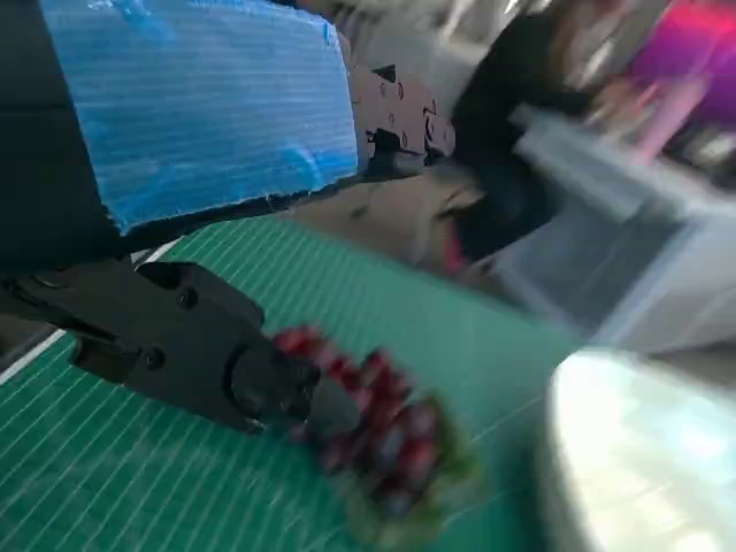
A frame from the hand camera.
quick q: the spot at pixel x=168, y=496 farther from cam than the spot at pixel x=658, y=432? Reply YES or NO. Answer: NO.
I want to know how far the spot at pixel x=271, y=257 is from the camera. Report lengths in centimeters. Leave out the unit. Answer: 40.7
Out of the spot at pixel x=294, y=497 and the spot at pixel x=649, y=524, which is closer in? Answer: spot at pixel x=294, y=497
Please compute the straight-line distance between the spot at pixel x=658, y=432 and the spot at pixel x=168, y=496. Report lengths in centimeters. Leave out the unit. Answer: 35.2
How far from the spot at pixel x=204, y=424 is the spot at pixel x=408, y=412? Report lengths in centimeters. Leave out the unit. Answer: 11.6
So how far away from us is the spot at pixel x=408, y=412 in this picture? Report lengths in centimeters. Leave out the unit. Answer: 23.9
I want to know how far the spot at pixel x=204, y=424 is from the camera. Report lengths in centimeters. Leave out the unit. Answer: 25.3
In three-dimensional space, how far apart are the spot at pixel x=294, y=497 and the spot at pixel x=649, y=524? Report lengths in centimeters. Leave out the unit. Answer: 23.4
